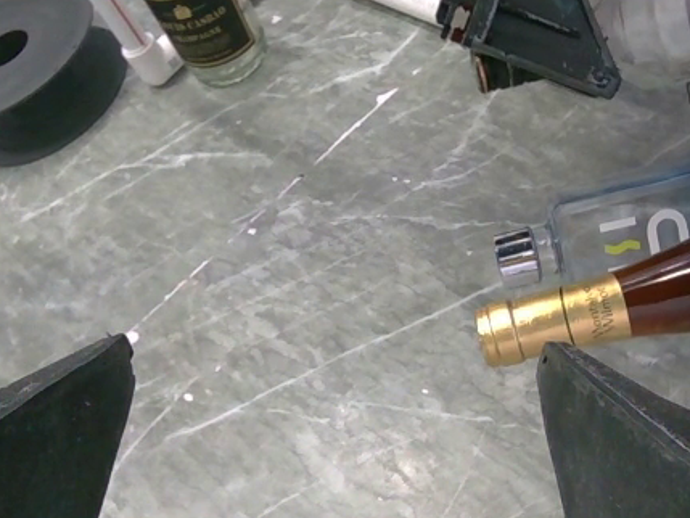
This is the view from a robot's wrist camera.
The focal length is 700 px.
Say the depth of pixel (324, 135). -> 60.0 cm
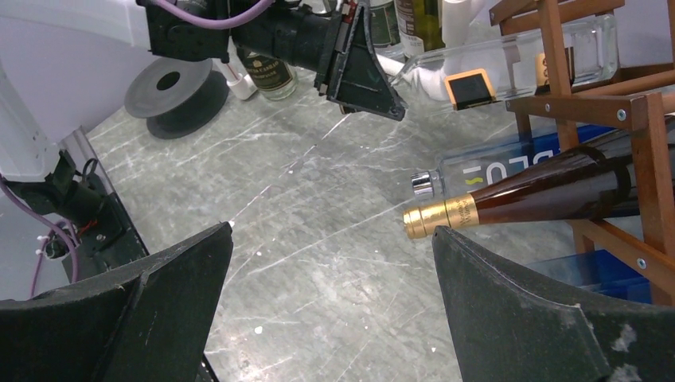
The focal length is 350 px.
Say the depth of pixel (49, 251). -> 61.2 cm
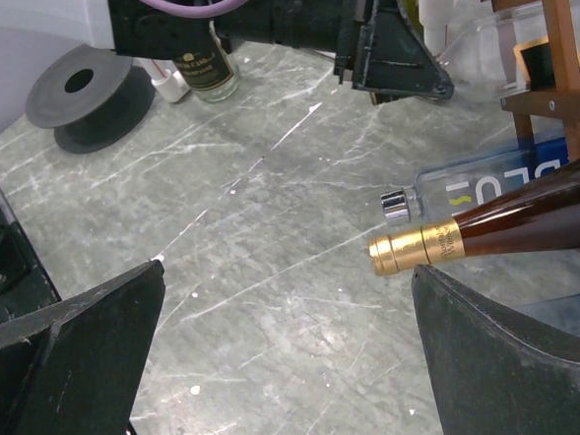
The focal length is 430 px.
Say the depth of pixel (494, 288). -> 40.1 cm
